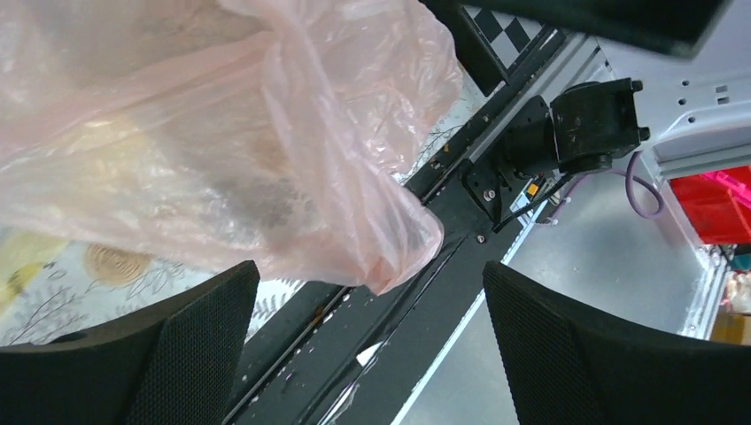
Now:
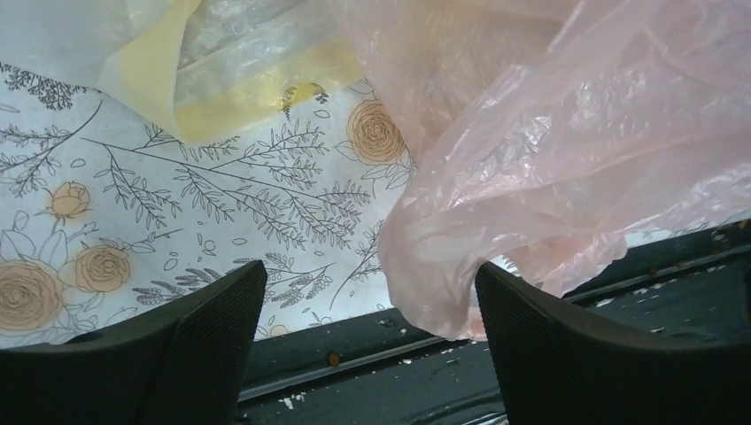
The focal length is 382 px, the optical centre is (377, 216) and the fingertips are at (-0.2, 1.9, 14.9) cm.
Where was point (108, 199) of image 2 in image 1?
out of view
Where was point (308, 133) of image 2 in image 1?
[55, 295]
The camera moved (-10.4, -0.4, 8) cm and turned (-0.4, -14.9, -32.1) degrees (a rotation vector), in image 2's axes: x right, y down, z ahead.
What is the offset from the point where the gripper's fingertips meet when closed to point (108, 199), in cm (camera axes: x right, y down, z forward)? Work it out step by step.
In image 1: out of view, so can't triangulate
Depth: about 20.5 cm
Right of the camera: about -14.6 cm
Down from the camera: about -0.9 cm
From the fingertips = (right, down, depth) - fingertips = (-14.6, -0.9, 20.5) - (-0.2, 1.9, 14.9) = (-14.4, -2.8, 5.6) cm
Would the fingertips close on that exact spot? no
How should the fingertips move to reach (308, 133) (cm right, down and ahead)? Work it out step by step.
In image 1: (55, 295)
Lens distortion: small
Corrected for the turn = (55, 295) rotated by (0.4, 14.9, 32.1) degrees = (200, 150)
Disparity in x = 200 - 308 = -108 px
Pixels from centre = 200 - 377 = -177 px
Depth = (focal length * move right - pixels from centre * move ahead) / disparity = (382 * (-10.4) - (-177) * 8) / (-108) = (-3972.8 - (-1416)) / (-108) = -2556.8 / (-108) = 23.7 cm
Right of the camera = (x - centre x) * depth / focal length = (308 - 377) * 23.7 / 382 = -4.3 cm
Down from the camera = (y - centre y) * depth / focal length = (133 - 216) * 23.7 / 382 = -5.1 cm
From the fingertips = (right, down, depth) - fingertips = (-4.3, -5.1, 23.7) - (-0.2, 1.9, 14.9) = (-4.1, -7.0, 8.8) cm
Would the fingertips close on that exact spot? no
